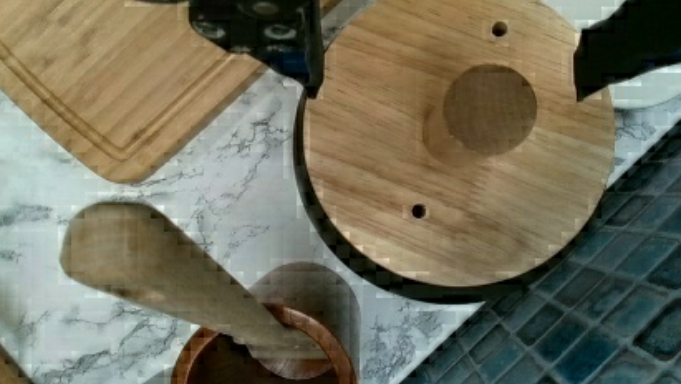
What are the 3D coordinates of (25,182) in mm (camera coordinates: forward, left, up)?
(403, 244, 7)

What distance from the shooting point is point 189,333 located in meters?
0.397

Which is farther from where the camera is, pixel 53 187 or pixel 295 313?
pixel 53 187

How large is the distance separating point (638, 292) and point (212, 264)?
233mm

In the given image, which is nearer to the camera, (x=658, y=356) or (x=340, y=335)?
(x=658, y=356)

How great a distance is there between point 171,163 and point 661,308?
0.332 metres

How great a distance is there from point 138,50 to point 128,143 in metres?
0.069

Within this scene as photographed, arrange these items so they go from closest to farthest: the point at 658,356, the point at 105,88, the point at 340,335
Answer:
the point at 658,356, the point at 340,335, the point at 105,88

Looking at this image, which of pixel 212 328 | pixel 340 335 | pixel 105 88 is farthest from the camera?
pixel 105 88

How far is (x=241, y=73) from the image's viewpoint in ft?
1.234

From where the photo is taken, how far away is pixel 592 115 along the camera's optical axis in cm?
21.4

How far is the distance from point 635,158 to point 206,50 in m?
0.335

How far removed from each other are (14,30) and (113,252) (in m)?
0.380

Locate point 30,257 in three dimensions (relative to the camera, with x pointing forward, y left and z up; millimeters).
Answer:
(402, 240, -51)

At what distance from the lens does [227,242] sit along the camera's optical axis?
15.53 inches

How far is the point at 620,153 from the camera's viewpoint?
15.47 inches

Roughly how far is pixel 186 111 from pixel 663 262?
0.319 m

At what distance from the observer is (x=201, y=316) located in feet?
0.469

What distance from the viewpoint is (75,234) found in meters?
0.093

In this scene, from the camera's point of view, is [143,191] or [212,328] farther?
[143,191]

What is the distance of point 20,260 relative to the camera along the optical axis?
0.402 meters

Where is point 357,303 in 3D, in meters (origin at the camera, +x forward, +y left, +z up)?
(0.379, -0.012, -0.083)

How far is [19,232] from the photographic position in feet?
1.321
